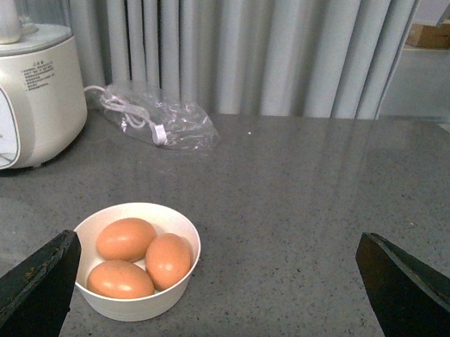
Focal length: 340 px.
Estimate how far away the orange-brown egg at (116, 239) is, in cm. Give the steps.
Physical size ≈ 5.3 cm
Edges: (97, 239), (152, 239)
Apparent size = 152 − 97 = 55 px
Depth = focal length × physical size ÷ apparent size = 340 × 5.3 ÷ 55 = 32.8 cm
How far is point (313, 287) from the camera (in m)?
0.32
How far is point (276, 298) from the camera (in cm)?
31.0
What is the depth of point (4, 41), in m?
0.41
